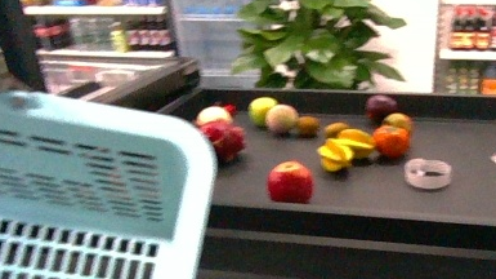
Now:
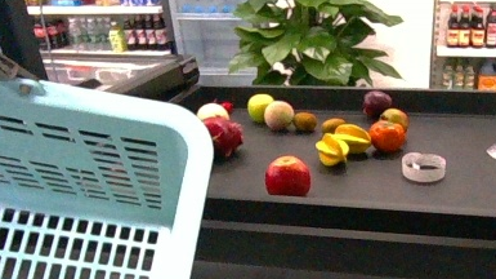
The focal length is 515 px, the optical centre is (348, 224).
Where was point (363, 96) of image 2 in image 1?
[367, 100]
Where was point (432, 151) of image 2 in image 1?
[436, 157]
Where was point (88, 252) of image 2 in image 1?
[85, 265]
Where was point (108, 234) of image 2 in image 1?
[107, 247]
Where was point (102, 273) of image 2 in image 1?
out of view
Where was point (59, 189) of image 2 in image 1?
[56, 200]
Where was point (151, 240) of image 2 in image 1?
[150, 253]
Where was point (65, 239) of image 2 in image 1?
[61, 252]
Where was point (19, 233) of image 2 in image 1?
[14, 245]
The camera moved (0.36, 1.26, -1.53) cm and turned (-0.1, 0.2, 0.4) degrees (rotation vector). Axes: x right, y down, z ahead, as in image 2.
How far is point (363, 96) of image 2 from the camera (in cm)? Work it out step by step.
Match in image 1: (367, 100)
Lens distortion: small
Without the rotation = (367, 100) rotated by (0.1, -0.2, -0.4) degrees = (364, 99)
Disparity in y = 99 - 96 = 3 px, too small to triangulate
Depth by eye ≈ 150.1 cm
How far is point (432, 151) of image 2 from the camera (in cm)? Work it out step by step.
Match in image 1: (436, 157)
Lens distortion: small
Without the rotation = (436, 157) rotated by (0.1, -0.2, -0.4) degrees = (434, 156)
Disparity in y = 156 - 151 = 5 px, too small to triangulate
Depth by eye ≈ 123.0 cm
